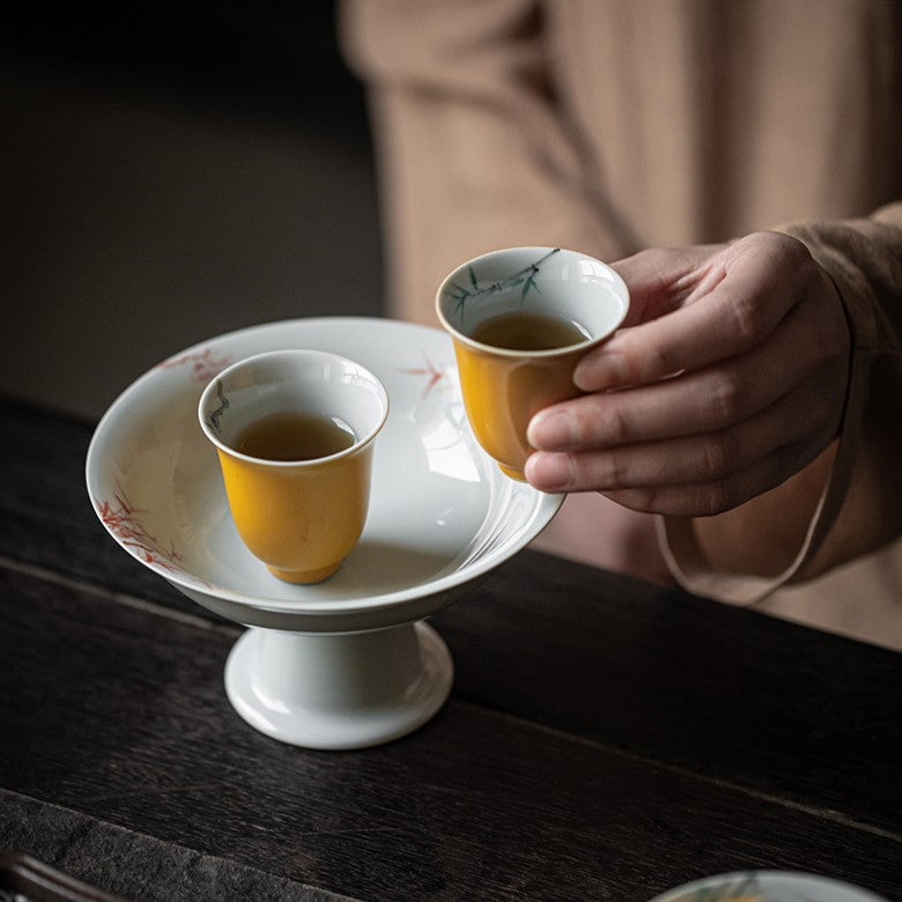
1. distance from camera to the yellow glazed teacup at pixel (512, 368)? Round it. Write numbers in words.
Fifty-six centimetres.
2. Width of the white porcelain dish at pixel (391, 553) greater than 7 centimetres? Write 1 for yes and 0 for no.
1
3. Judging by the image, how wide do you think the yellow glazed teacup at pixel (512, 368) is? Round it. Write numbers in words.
Seven centimetres.
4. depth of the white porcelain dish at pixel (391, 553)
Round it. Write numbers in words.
Sixty-two centimetres.
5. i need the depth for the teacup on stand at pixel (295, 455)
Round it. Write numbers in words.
Sixty-one centimetres.
